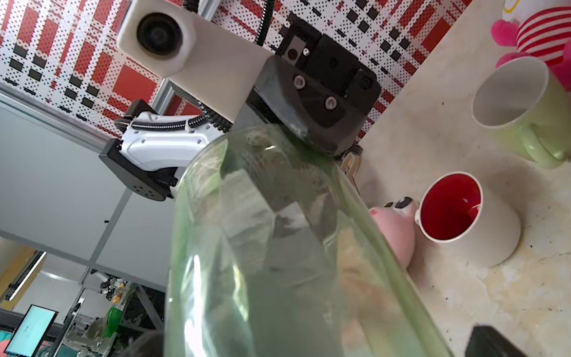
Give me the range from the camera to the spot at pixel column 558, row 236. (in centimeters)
about 32.1 cm
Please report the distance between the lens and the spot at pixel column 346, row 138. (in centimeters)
about 16.4 cm
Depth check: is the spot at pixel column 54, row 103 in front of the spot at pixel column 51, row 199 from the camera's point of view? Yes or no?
yes
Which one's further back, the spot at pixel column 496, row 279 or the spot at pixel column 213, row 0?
the spot at pixel column 213, row 0
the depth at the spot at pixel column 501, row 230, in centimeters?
about 33.8 cm
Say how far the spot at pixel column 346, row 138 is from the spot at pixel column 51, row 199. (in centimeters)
about 99.5 cm
